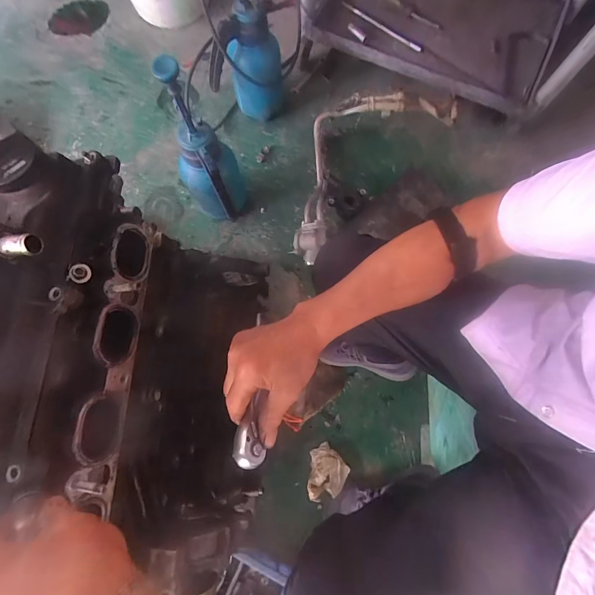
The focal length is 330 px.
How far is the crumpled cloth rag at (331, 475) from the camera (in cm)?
75.0
